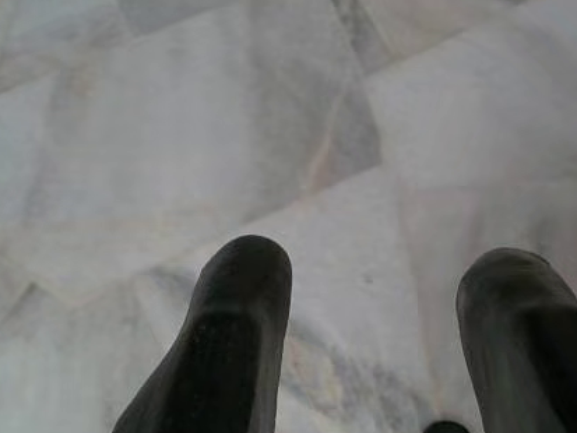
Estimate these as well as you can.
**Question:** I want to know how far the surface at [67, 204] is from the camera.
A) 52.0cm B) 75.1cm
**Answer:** B)

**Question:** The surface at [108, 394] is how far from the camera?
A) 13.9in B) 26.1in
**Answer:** B)

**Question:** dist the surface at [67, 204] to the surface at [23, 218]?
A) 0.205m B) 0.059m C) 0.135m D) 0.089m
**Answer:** B)

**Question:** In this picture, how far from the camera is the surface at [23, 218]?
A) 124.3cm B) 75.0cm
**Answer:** B)

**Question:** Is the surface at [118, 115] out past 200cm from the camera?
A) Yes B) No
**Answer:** B)

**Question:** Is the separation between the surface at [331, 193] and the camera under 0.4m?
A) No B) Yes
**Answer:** A)

